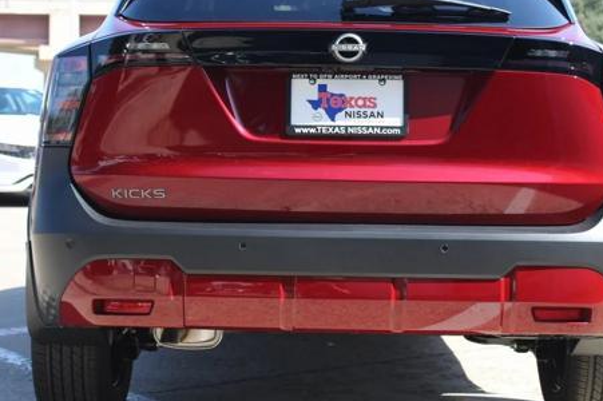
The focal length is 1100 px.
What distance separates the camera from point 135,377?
504 cm

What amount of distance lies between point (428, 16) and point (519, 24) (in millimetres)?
290

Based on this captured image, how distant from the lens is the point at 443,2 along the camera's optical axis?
340 centimetres

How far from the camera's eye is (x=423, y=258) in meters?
3.20

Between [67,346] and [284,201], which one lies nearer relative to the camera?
[284,201]

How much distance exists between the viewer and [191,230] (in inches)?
127

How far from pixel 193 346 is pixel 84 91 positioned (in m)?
0.97

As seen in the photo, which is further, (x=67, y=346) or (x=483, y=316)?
(x=67, y=346)

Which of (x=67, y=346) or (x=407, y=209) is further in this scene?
(x=67, y=346)

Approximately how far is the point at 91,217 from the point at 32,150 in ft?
34.0

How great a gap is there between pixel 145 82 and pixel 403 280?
3.21 ft

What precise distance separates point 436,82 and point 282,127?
1.58 ft

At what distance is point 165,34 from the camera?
10.9 ft

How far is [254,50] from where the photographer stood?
328cm

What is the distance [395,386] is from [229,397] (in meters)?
0.77

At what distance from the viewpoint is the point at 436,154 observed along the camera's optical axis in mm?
3235

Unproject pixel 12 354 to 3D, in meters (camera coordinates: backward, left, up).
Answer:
(-5.45, 1.42, -0.76)

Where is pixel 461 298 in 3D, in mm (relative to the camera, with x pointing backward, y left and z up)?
(-3229, -471, -288)

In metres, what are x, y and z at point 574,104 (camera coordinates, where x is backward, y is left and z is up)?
(-3.29, -0.82, 0.29)

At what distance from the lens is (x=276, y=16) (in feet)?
11.1

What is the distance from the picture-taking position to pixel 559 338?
3.54 meters
